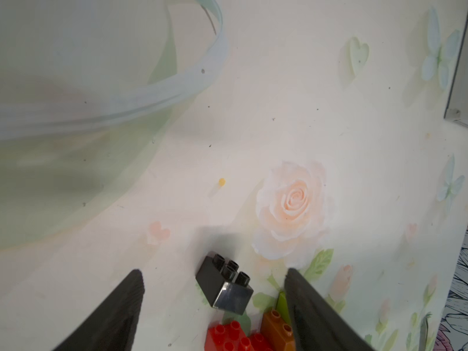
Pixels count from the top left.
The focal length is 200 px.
- In the picture from the camera on the wrist, what's the up/down difference between the orange-brown brick at 275,329 and the gripper's direction line? [centimetres]
- down by 12.7 cm
- Tell me if the orange-brown brick at 275,329 is further right than the fingers. Return a boolean.
- true
- How far forward of the tool tip is the orange-brown brick at 275,329, along the tool axis? [centimetres]
- 4.2 cm
